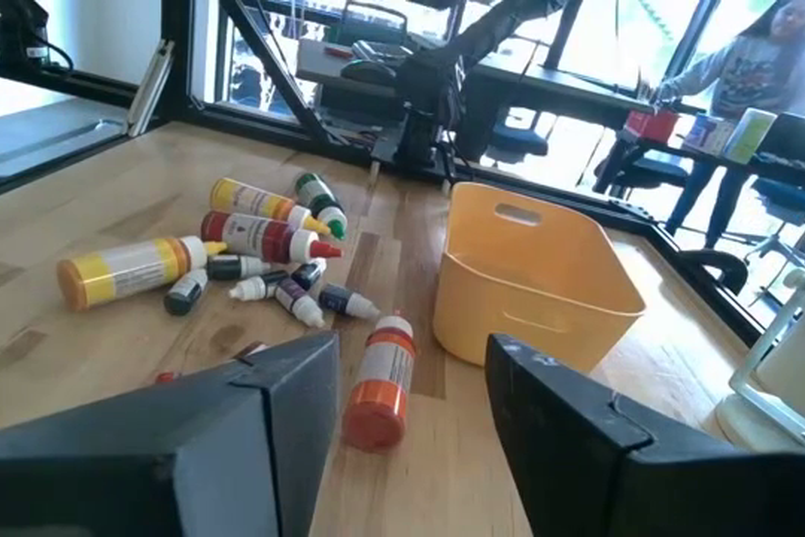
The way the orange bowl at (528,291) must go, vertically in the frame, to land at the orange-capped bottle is down.
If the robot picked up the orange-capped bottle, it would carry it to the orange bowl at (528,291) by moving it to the right in the frame.
